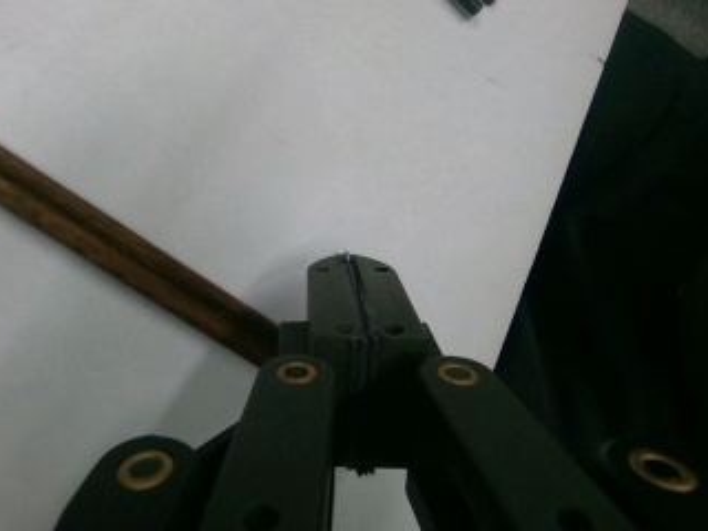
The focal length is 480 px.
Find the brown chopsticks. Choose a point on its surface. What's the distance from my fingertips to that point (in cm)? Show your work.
Where the fingertips would meet: at (346, 297), depth ≈ 11.4 cm
Brown chopsticks: at (60, 215), depth ≈ 11.1 cm
Ahead = object depth - fingertip depth = 11.1 - 11.4 = -0.3 cm
Right of the fingertips ≈ -6.6 cm
Down from the fingertips ≈ -1.9 cm
Total distance = √(ahead² + right² + down²) = √((-0.3)² + (-6.6)² + (-1.9)²) = 6.9 cm
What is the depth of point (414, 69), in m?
0.143
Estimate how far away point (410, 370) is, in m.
0.073
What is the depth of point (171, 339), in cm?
10.8
